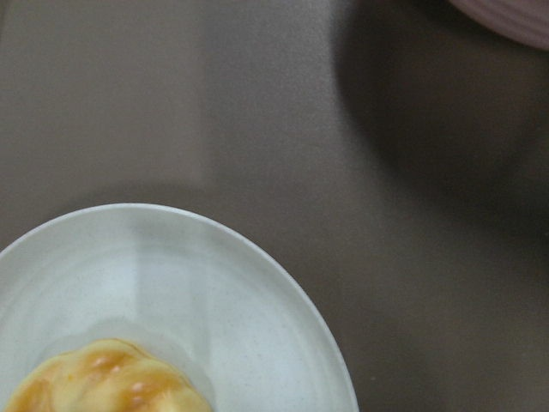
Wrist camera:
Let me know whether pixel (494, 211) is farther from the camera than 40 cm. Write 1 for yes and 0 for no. 0
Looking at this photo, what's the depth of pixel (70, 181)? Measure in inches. Approx. 8.0 in.
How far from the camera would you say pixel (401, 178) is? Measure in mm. Approx. 180 mm.
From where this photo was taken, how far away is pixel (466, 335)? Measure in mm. Approx. 172 mm.
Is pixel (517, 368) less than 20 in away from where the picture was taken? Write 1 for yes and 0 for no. 1
